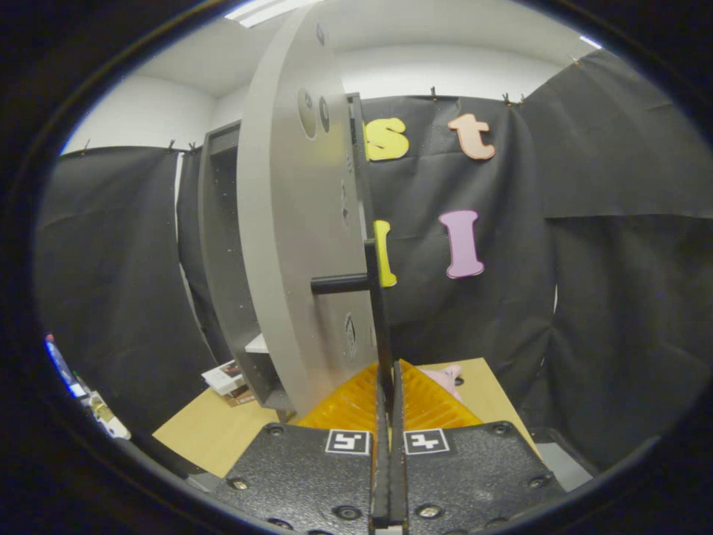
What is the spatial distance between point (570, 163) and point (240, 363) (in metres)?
1.34

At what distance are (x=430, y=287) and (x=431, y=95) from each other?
3.497 ft

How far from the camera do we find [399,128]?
87.0cm

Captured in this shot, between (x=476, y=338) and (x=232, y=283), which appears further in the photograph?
(x=476, y=338)

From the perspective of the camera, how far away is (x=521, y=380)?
0.88m

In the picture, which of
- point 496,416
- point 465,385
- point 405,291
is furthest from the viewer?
point 405,291

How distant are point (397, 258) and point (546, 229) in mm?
685

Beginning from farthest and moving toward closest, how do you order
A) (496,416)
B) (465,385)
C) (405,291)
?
(405,291)
(465,385)
(496,416)

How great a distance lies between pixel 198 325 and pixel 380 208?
1.19 m

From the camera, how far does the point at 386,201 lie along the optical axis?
93.4 cm

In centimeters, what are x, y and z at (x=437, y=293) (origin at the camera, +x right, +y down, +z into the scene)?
(32.9, 12.1, 94.1)

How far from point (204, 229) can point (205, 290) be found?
80.2 centimetres

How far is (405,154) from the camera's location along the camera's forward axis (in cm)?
88.9

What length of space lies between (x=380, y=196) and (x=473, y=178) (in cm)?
40.6

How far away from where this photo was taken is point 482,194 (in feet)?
2.75

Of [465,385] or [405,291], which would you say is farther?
[405,291]

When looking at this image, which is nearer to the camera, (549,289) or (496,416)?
(496,416)

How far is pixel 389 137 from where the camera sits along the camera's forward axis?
2.896 ft

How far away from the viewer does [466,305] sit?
0.92m

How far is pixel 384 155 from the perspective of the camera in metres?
0.90

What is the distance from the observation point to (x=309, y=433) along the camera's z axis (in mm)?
63

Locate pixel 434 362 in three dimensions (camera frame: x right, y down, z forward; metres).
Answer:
(0.357, 0.517, 0.998)

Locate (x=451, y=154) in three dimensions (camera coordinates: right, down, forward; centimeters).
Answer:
(38.6, -55.3, 85.0)
